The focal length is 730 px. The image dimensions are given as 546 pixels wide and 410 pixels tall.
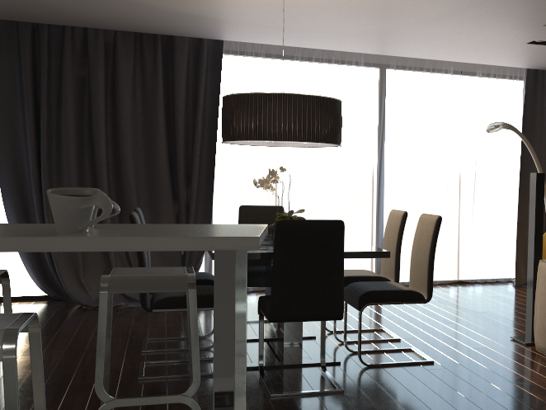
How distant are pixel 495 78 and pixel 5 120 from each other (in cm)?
518

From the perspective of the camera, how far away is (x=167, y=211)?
734 centimetres

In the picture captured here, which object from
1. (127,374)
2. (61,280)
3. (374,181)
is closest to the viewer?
(127,374)

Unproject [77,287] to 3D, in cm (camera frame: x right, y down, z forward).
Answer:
(-175, 75, 695)

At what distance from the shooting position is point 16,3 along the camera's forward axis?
6.07 metres

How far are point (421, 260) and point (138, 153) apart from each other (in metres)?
3.51

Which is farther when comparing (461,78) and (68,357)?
(461,78)

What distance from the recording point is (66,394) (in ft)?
13.4

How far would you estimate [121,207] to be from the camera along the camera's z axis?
723cm

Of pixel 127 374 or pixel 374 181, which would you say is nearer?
pixel 127 374

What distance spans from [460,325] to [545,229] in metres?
3.00

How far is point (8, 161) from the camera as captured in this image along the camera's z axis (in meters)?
7.05

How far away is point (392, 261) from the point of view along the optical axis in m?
5.37

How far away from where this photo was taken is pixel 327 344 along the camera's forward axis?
522 centimetres

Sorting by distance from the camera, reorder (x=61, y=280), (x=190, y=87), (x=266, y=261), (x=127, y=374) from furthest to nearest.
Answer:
(x=190, y=87) → (x=61, y=280) → (x=266, y=261) → (x=127, y=374)

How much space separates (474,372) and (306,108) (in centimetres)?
196

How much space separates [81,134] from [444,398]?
180 inches

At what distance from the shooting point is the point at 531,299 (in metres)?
5.16

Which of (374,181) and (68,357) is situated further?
(374,181)

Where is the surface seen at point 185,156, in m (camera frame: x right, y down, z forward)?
(-0.84, -0.48, 7.41)

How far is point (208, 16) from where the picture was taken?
612 cm

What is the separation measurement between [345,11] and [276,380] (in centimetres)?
294

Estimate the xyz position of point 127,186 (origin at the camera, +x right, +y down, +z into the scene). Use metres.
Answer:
(-1.35, -0.17, 7.19)
